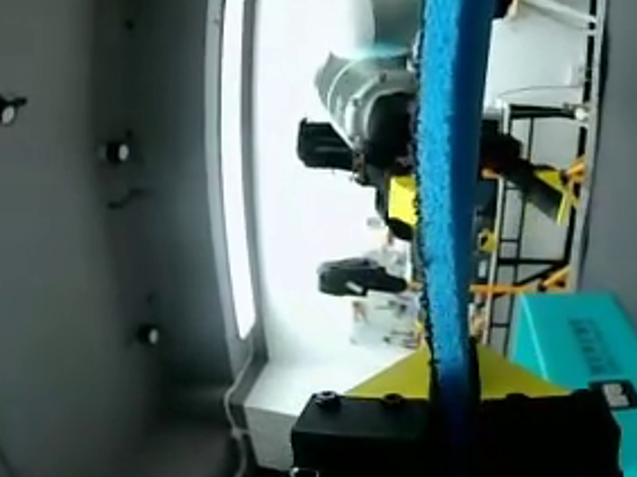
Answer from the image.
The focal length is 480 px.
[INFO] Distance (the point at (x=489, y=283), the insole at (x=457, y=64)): 3004 mm
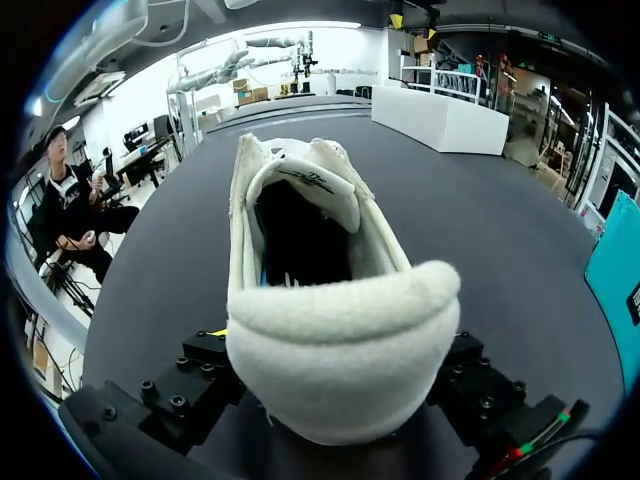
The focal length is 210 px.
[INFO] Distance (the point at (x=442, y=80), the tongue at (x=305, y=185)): 4155 mm
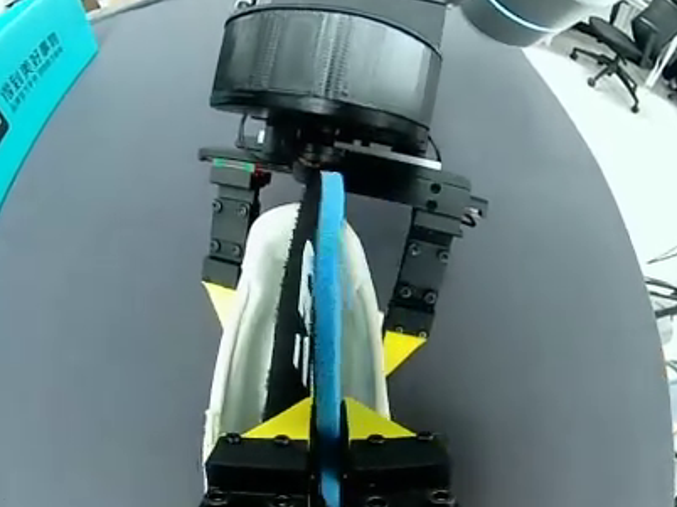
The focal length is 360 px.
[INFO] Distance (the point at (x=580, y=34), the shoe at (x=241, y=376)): 3922 mm
